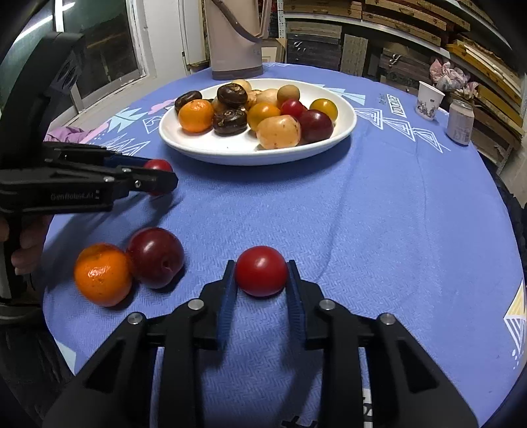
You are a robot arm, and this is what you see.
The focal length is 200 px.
**Does a 40 millimetres opening suffice to grasp the red tomato @ (260, 271) across its width?**
yes

**nearer the camera? the red tomato @ (260, 271) or the white plate**
red tomato

